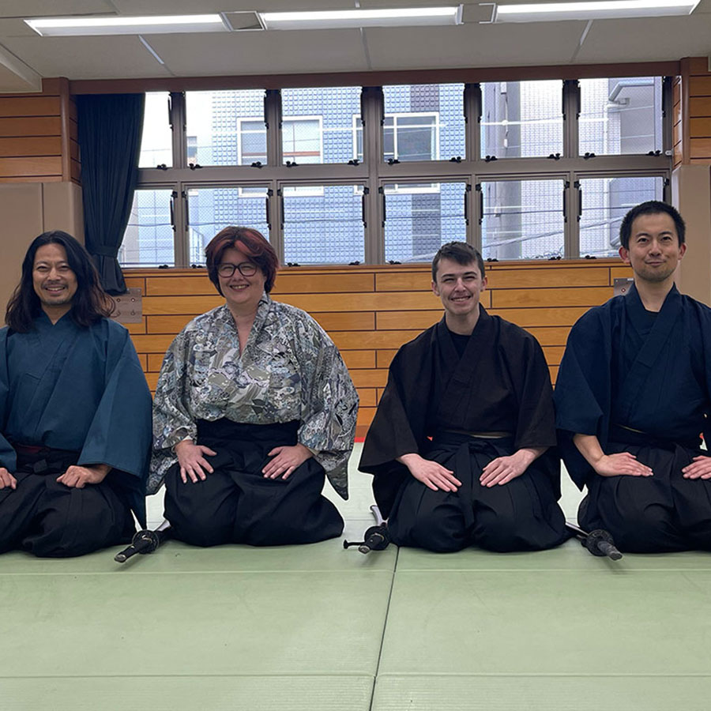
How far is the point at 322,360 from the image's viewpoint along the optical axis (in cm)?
306

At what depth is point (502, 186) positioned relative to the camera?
7148mm

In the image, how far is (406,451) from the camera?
2844 mm

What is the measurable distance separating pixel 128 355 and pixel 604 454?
1.86m

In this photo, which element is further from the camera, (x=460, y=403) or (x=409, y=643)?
(x=460, y=403)

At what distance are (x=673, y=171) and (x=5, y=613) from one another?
6529 millimetres

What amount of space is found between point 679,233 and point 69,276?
232 cm

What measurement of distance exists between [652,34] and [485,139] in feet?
5.60

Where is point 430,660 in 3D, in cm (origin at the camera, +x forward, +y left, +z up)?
(171, -17, -69)

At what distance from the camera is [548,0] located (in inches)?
206

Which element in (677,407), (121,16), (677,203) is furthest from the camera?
(677,203)

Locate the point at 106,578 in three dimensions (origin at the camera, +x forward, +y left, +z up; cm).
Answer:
(242, 80, -72)

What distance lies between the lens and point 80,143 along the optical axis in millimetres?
6938

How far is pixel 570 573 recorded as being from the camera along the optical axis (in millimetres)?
2396

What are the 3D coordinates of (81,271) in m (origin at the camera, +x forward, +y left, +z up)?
(2.96, 1.07, 0.33)

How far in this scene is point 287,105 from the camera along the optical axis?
7.18 m

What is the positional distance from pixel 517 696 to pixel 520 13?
5166 mm

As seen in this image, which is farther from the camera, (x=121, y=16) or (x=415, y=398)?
(x=121, y=16)

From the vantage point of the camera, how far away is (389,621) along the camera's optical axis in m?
1.98

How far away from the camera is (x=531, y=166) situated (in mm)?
7062

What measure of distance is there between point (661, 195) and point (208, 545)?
19.0 feet

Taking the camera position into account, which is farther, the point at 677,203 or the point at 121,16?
the point at 677,203

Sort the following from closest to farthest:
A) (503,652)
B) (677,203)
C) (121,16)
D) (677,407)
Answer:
(503,652)
(677,407)
(121,16)
(677,203)
